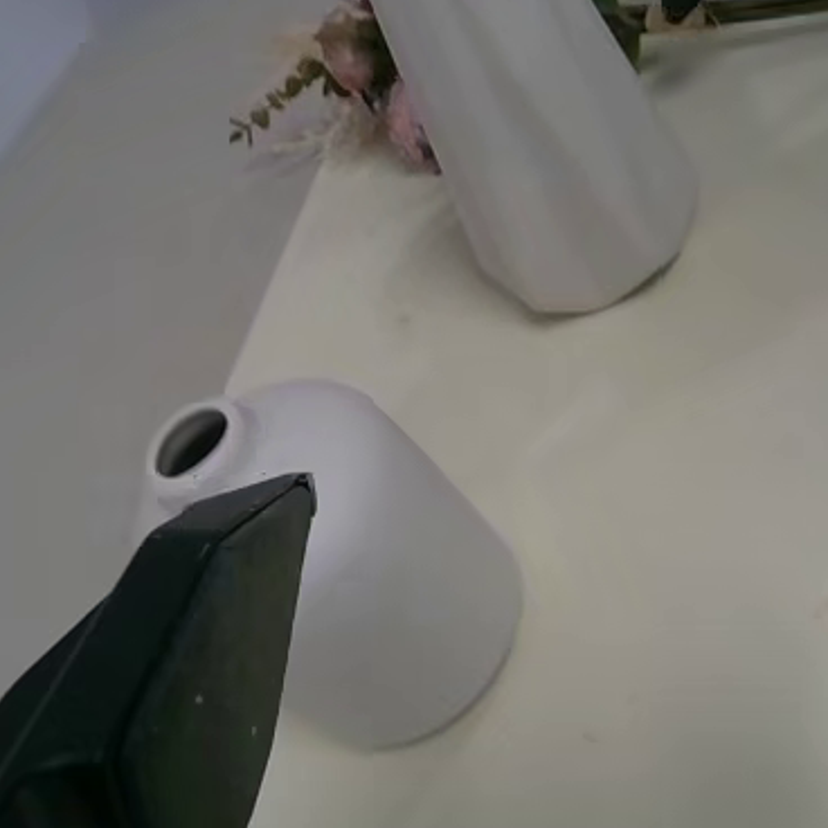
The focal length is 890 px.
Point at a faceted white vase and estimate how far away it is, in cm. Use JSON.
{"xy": [574, 190], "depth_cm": 27.3}
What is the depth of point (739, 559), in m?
0.232
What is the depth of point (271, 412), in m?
0.203
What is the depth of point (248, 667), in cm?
8.2
